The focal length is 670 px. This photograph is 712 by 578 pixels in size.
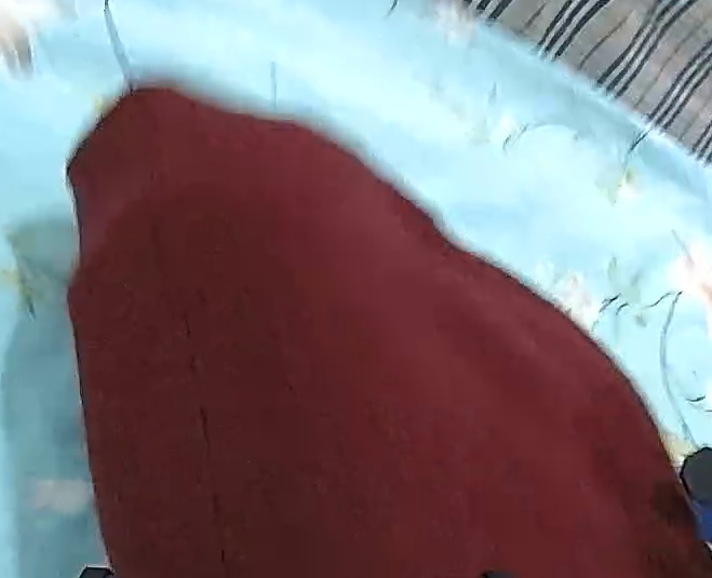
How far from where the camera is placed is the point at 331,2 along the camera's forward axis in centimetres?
42.7

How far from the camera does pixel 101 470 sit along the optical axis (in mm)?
128

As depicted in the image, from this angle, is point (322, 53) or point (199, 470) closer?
point (199, 470)

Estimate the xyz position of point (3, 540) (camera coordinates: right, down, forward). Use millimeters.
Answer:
(-89, 61, 142)

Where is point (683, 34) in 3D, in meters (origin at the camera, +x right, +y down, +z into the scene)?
(0.308, -0.251, 0.546)

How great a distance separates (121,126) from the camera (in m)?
0.190

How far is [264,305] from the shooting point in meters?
0.144

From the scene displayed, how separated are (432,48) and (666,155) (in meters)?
0.283

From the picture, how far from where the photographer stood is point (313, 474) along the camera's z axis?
122mm

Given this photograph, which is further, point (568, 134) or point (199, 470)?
point (568, 134)

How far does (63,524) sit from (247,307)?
78 millimetres

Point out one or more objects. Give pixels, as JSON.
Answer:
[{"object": "dark red ribbed sweater", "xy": [313, 385]}]

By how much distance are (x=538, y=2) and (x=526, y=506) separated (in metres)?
0.477

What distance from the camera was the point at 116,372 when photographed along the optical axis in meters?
0.138

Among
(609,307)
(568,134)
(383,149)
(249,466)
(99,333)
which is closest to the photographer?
(249,466)

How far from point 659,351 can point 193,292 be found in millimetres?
397

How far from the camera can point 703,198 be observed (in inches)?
24.40

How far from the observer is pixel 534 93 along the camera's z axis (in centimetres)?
52.1
